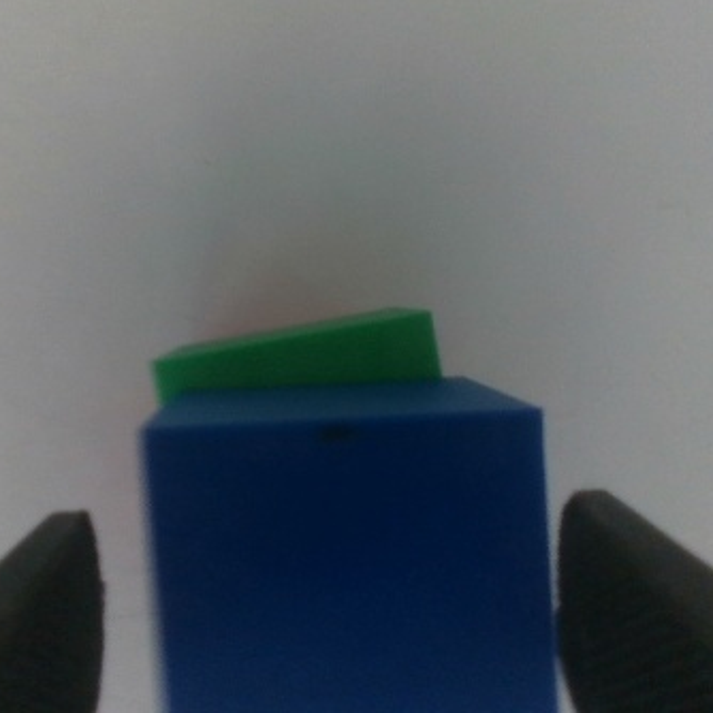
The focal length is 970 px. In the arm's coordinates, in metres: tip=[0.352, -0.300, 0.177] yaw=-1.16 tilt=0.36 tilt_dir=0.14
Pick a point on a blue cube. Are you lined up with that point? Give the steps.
Blue cube: pixel (349, 564)
Where the gripper would land: (338, 581)
Error right in the picture ≈ 0.001 m
Error up in the picture ≈ 0.004 m
Picture right, in the arm's axes = (cos(yaw), sin(yaw)) = (cos(-1.16), sin(-1.16)) = (0.399, -0.917)
Picture up, in the arm's axes = (-sin(yaw), cos(yaw)) = (0.917, 0.399)
Move = error right · picture right + error up · picture up = 0.001 · (0.399, -0.917) + 0.004 · (0.917, 0.399) = (0.004, 0.001) m
Target = tip + move = (0.352, -0.300) + (0.004, 0.001) = (0.356, -0.299) m
Distance to move = √(0.004² + 0.001²) = 0.004 m
Lined up (within 0.02 m)? 0.004 < 0.02, so yes
